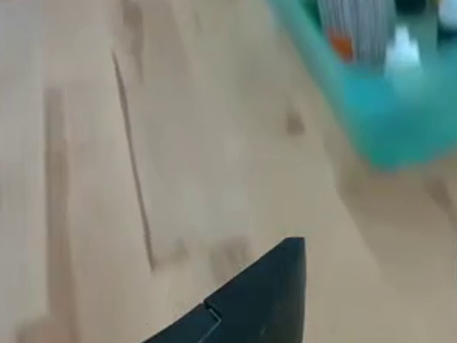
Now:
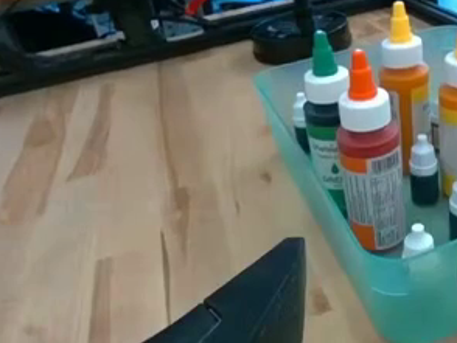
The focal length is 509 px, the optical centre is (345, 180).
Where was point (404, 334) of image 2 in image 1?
[386, 156]
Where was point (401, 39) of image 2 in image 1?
out of view
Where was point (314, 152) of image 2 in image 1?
out of view
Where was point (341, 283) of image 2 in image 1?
[316, 103]
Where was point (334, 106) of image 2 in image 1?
out of view
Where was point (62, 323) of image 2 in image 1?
[17, 157]
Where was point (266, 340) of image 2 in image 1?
on the gripper
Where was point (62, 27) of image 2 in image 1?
out of view
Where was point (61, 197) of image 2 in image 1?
out of view
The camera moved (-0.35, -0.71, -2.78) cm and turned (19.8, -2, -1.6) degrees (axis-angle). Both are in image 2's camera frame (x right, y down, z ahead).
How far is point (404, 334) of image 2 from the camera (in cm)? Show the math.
Same point in image 1: (386, 156)
Lens distortion: small
Corrected for the turn = (386, 156) rotated by (-19.8, 2, 1.6) degrees = (405, 338)
Shift in y = 338 − 334 = 4 px, too small to triangulate
Estimated depth ≈ 24.3 cm
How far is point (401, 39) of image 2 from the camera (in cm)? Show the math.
Same point in image 1: out of view, so can't triangulate
Estimated depth ≈ 33.0 cm
